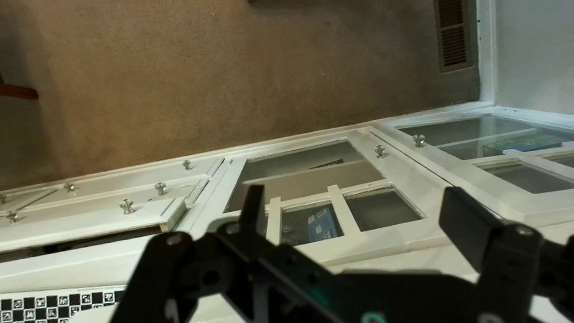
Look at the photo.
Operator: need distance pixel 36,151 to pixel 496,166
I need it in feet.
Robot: 5.4 ft
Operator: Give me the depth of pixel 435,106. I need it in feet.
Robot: Roughly 4.5 ft.
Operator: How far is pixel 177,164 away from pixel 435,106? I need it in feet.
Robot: About 3.6 ft, straight-line.
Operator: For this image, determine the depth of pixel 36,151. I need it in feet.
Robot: 4.5 ft.
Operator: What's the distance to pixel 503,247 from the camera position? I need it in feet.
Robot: 0.3 ft, roughly.
